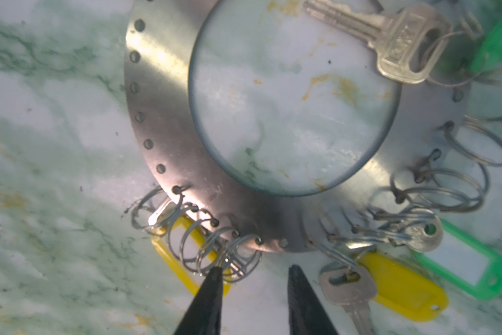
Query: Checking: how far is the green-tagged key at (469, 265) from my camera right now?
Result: 10.9 cm.
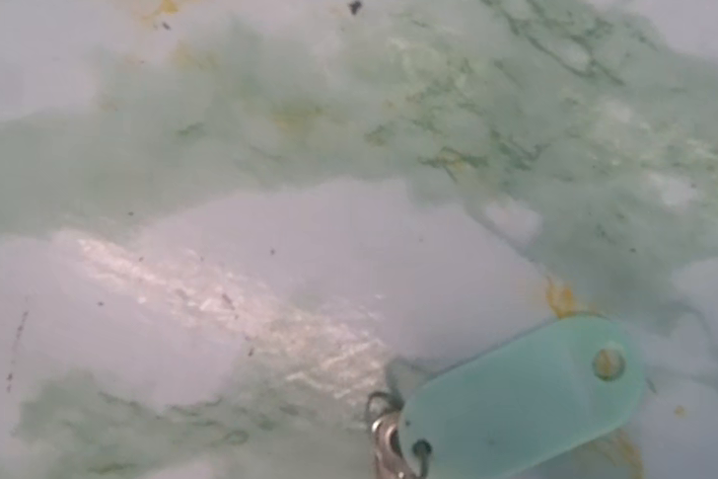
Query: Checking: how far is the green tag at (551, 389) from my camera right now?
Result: 12.7 cm.
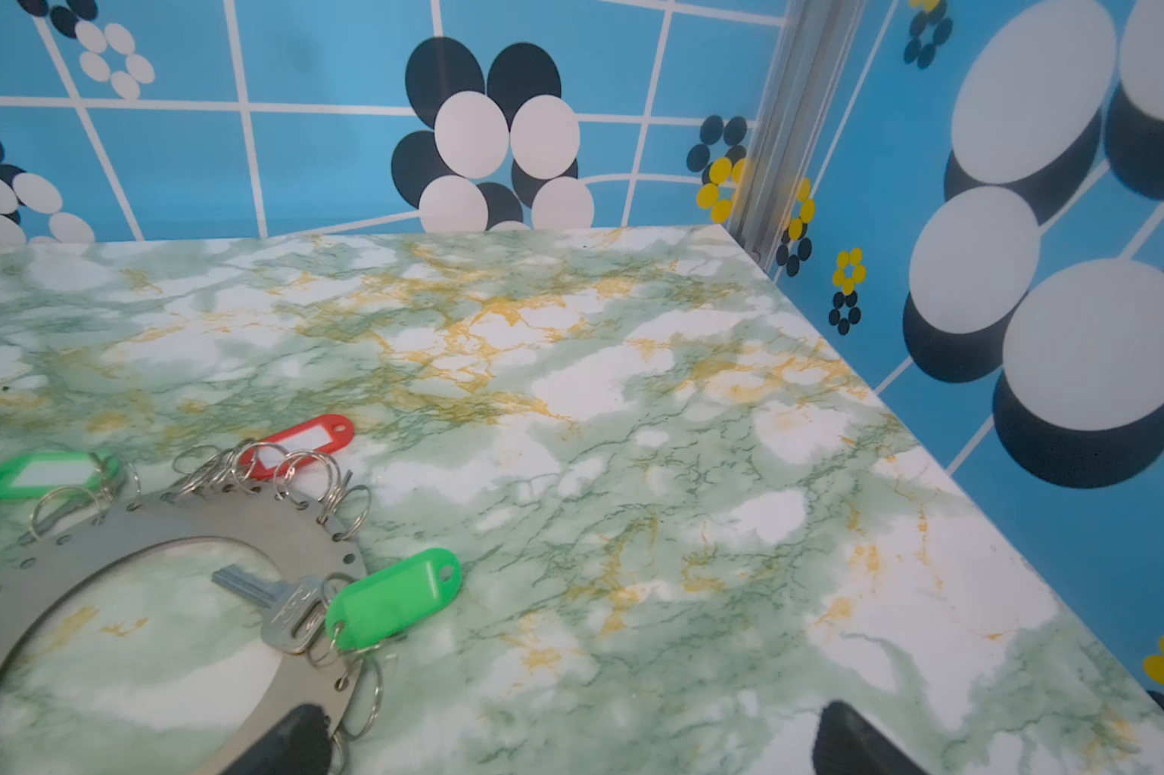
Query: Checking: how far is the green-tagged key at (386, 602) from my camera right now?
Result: 17.6 cm.
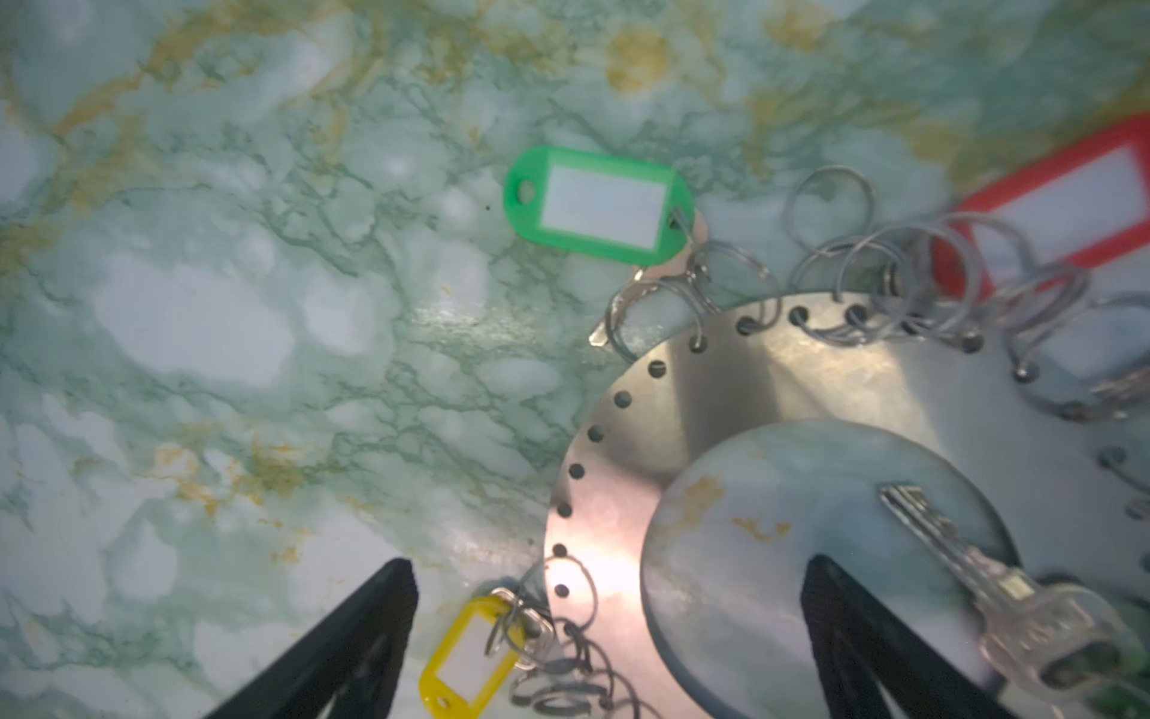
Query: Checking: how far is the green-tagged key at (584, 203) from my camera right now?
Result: 9.8 cm.
